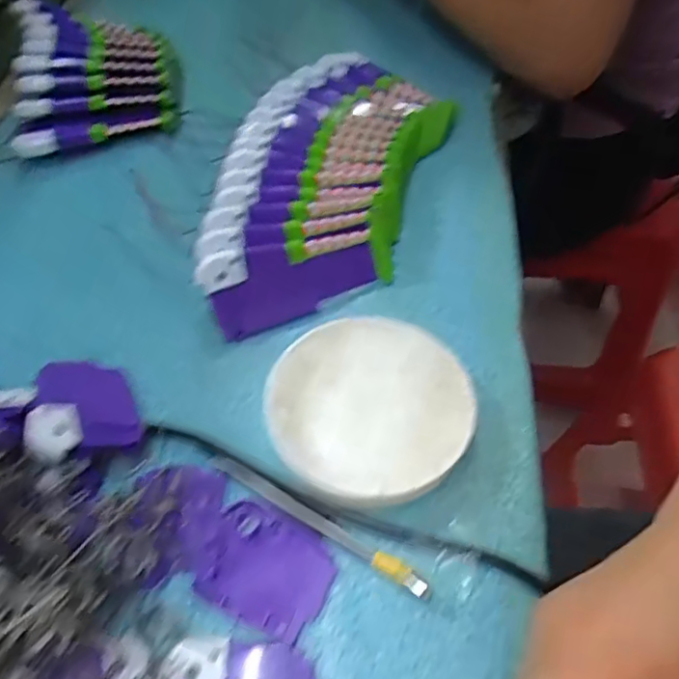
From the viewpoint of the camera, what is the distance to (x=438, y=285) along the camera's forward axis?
0.41 metres

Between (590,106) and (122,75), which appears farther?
(590,106)

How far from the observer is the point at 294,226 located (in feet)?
1.22

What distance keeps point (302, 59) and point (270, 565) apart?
598 millimetres

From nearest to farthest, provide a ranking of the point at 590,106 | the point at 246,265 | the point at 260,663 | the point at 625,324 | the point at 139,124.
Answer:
the point at 260,663, the point at 246,265, the point at 139,124, the point at 590,106, the point at 625,324

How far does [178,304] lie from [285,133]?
5.70 inches

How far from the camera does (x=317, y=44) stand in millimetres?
686

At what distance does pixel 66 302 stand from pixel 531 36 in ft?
1.40

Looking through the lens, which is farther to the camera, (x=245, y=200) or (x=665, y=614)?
(x=245, y=200)

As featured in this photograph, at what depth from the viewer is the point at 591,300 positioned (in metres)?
1.23

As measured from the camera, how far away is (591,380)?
38.63 inches

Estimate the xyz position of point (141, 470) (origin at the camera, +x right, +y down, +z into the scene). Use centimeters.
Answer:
(-10.5, 6.9, 32.0)

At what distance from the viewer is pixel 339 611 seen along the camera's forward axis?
0.28m

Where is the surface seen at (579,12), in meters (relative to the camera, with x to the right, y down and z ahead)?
(0.183, -0.250, 0.463)

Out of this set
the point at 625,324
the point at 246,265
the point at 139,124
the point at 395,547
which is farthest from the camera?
the point at 625,324

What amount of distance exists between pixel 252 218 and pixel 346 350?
10.2 centimetres

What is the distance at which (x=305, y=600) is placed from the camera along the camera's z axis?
279 mm

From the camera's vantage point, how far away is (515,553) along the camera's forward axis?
11.54 inches

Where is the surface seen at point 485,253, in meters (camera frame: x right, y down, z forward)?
(0.102, -0.060, 0.421)

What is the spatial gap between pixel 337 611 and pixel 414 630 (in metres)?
0.04

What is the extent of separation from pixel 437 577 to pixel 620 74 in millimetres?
523

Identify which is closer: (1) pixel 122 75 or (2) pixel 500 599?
(2) pixel 500 599

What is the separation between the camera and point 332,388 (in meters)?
0.33
